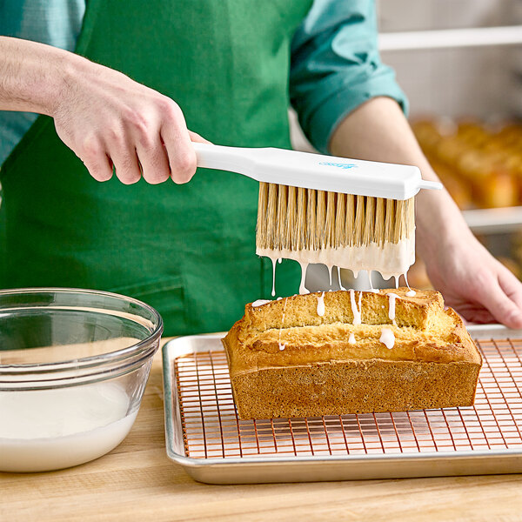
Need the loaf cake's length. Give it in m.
Roughly 0.224 m.
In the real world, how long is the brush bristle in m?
Roughly 0.143 m.
